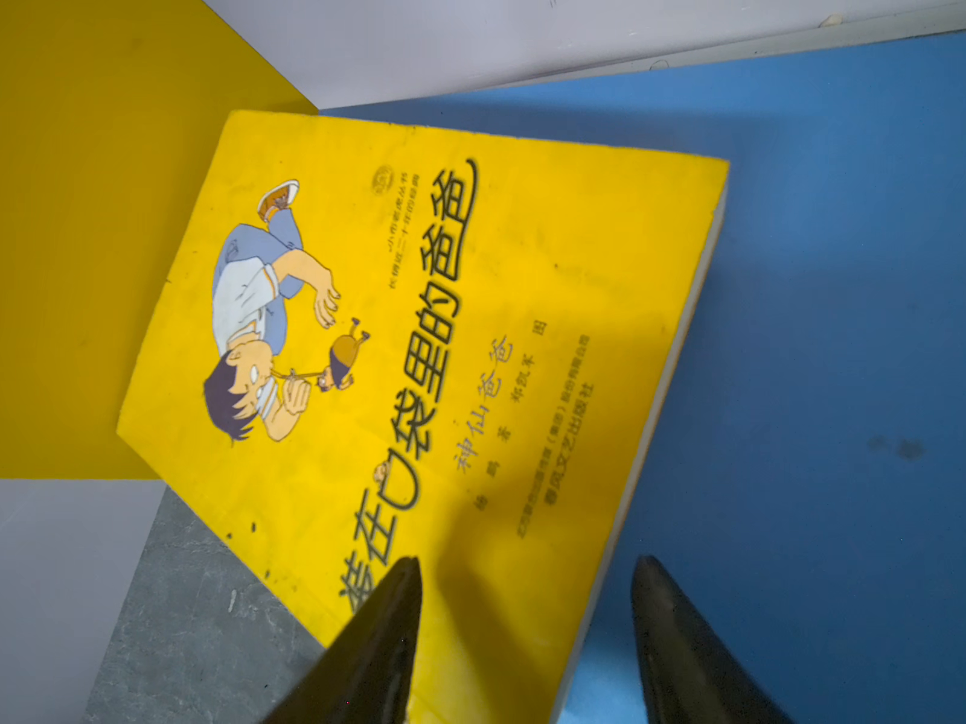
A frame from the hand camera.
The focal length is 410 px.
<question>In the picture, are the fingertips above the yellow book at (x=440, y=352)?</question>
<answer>no</answer>
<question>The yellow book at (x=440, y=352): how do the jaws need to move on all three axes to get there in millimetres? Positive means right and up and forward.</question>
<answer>[-22, +37, +38]</answer>
